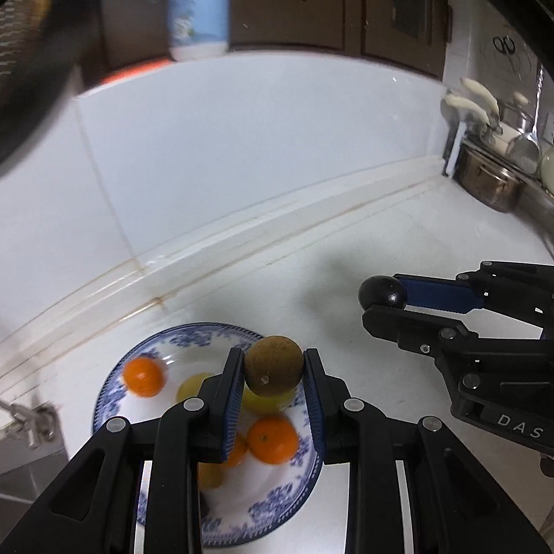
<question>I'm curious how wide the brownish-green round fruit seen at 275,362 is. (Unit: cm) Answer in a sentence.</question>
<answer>The brownish-green round fruit seen at 275,362 is approximately 2.6 cm in width.</answer>
